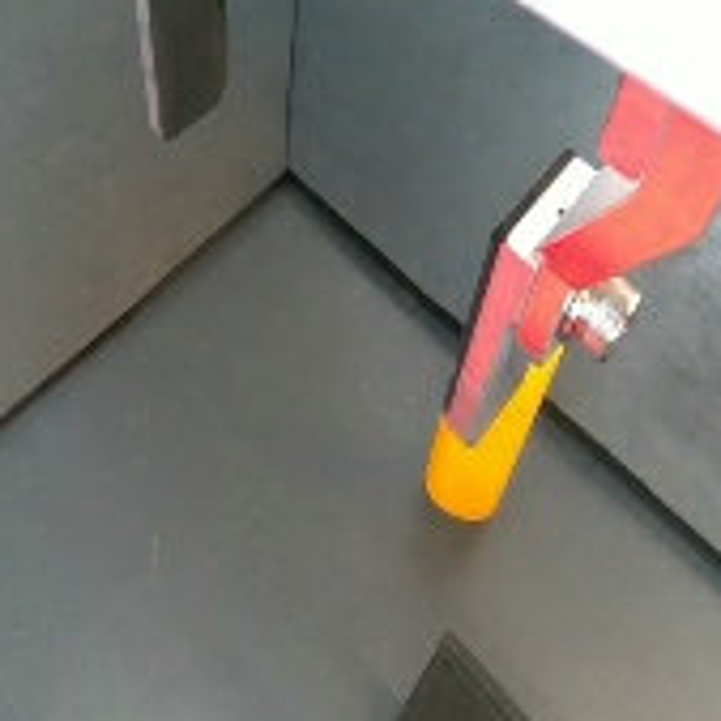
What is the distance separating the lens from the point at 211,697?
0.881 ft

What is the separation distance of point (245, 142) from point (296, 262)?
0.062m

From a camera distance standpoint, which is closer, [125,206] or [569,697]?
[569,697]

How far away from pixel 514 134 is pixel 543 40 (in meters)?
0.037

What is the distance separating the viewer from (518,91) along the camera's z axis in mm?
355

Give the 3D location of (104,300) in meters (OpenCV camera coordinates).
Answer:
(-0.135, -0.024, 0.338)

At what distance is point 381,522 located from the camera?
12.45 inches

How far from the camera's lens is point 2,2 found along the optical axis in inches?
11.87

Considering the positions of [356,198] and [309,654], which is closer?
[309,654]

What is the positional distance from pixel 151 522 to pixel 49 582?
0.049 meters

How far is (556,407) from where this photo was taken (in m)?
0.354

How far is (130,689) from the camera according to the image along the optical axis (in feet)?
0.870

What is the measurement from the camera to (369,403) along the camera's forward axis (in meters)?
0.346

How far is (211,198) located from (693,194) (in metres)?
0.315

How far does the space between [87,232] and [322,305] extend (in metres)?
0.129

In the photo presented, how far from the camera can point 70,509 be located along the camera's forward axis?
11.72 inches

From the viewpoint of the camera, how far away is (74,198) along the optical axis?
326mm

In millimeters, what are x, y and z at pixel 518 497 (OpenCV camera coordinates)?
(74, 49, 332)

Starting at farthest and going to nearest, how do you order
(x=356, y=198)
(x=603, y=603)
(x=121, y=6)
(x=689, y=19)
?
(x=356, y=198) → (x=121, y=6) → (x=603, y=603) → (x=689, y=19)

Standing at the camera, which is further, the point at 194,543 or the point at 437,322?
the point at 437,322

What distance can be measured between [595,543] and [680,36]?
277mm

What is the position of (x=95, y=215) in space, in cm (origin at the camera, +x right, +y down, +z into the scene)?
(-13.7, -5.7, 33.3)

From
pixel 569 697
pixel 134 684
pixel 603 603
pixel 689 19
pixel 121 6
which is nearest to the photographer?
pixel 689 19
